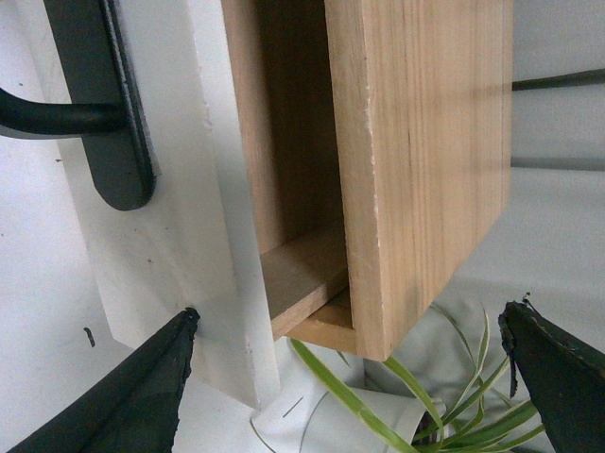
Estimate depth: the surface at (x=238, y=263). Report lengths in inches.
3.6
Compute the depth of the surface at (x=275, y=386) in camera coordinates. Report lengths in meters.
0.109
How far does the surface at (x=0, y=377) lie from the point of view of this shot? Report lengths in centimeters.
20.8
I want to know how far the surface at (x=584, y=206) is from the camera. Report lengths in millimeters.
320
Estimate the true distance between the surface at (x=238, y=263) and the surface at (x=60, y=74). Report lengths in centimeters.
7.6
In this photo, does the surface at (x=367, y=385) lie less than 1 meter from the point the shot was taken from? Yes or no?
Yes.
